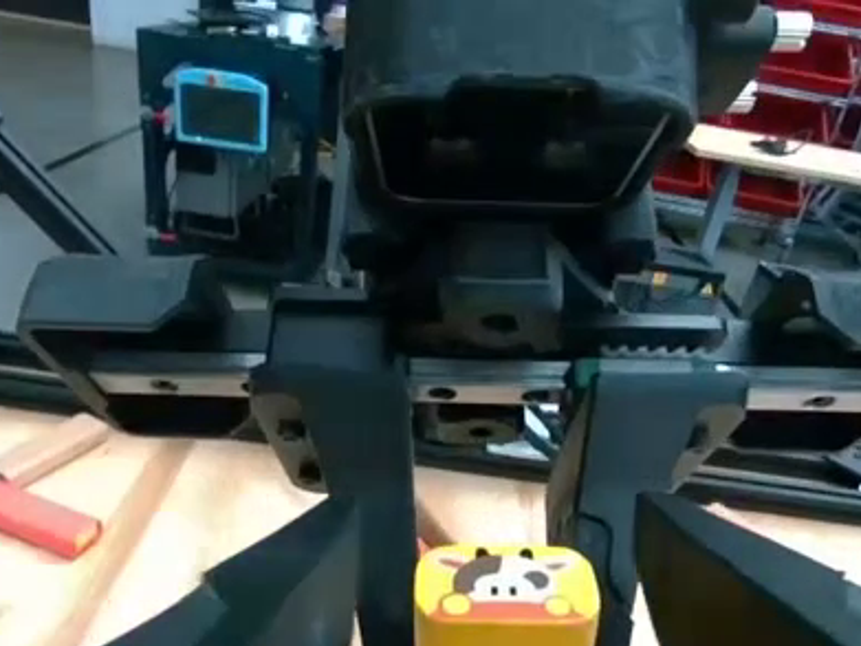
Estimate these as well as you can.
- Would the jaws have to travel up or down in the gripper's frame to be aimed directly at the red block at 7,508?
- down
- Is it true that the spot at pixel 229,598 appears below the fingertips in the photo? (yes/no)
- yes
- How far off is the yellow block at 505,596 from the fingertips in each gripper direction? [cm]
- 0.0 cm right, then 0.4 cm down, then 1.3 cm back
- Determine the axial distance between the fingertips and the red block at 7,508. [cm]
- 26.0 cm
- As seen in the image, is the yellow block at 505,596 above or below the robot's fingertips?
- below
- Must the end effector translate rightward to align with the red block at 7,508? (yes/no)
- no
